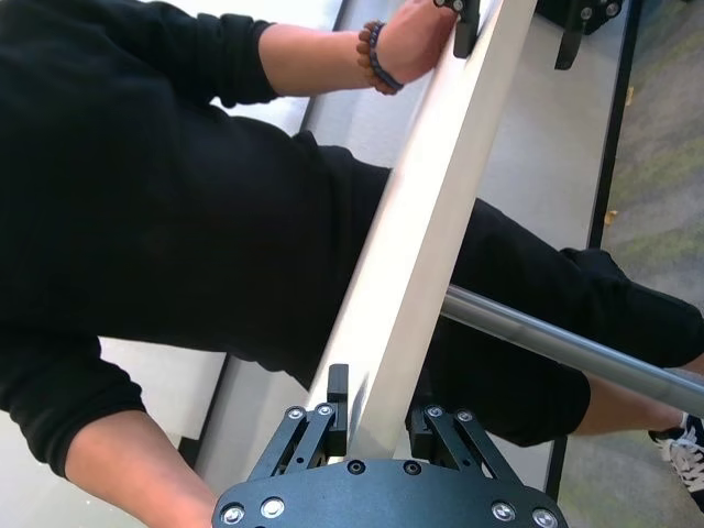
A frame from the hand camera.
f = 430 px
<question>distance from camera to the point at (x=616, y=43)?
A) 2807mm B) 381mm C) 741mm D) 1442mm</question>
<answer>D</answer>
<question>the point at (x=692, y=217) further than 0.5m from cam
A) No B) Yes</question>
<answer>B</answer>
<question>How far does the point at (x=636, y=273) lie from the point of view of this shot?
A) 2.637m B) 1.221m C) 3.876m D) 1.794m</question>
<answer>B</answer>
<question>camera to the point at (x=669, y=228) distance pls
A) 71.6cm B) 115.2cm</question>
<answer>B</answer>
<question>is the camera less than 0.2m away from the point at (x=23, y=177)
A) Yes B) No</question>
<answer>B</answer>
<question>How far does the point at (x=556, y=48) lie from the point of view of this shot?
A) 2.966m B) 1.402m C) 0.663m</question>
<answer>B</answer>
